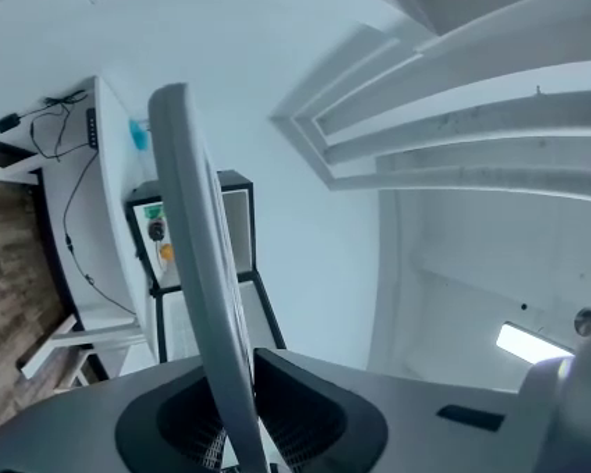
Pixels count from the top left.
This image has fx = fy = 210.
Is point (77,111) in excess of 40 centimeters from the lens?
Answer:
yes
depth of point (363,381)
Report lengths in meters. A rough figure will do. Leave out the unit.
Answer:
0.07
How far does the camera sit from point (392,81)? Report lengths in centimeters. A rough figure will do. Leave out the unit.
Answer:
90
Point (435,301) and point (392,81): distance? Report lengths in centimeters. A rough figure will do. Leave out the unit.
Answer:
174
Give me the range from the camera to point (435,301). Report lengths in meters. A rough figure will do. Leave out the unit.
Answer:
1.75
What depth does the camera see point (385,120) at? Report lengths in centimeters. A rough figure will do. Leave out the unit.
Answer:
116
